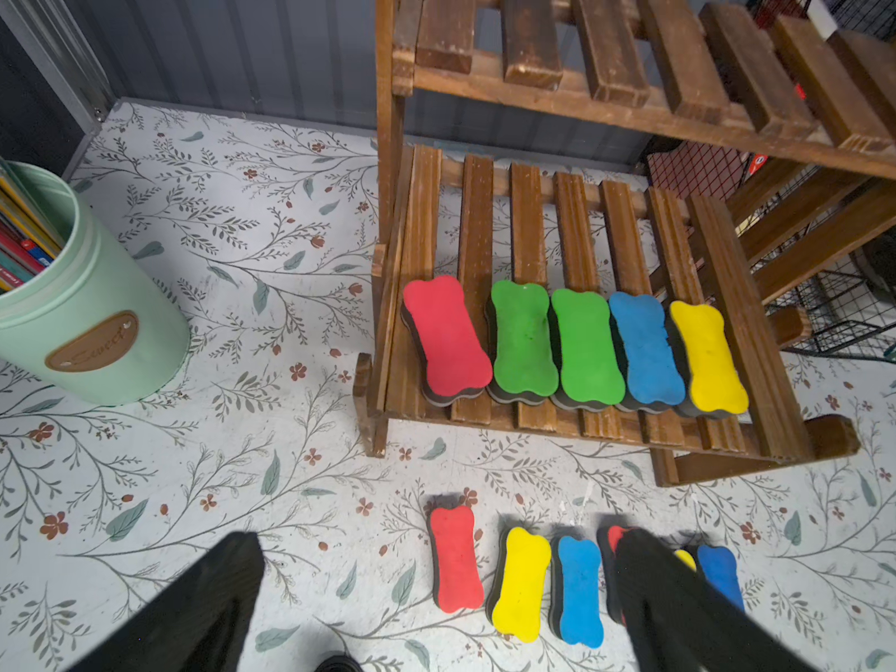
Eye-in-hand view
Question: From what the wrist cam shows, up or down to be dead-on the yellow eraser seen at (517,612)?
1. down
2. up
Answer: 1

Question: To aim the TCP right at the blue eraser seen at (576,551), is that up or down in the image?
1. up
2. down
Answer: 2

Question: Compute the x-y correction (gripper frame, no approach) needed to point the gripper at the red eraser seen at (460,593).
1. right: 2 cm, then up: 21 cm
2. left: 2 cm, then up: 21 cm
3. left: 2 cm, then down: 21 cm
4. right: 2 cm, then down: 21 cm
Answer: 4

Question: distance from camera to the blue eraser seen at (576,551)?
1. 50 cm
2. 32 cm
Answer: 2

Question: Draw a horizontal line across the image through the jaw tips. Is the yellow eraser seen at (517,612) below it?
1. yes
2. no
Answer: 1

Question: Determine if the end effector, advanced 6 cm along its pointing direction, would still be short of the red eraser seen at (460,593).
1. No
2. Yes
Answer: 2

